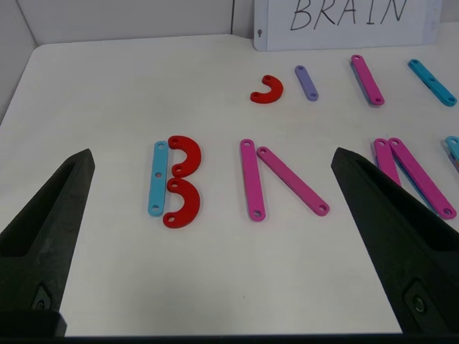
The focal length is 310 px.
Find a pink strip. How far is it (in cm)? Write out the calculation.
Position in the image: (295, 183)
Edges: (259, 147), (326, 213)
Apparent size = √((326 − 259)² + (213 − 147)²) = 94 px
Physical size ≈ 12.3 cm
Depth = focal length × physical size / apparent size = 310 × 12.3 / 94 = 40.6 cm
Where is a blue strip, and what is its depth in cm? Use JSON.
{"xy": [161, 146], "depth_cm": 43.0}
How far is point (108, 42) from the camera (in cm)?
60.0
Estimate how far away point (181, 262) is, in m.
0.349
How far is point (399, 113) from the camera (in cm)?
45.6
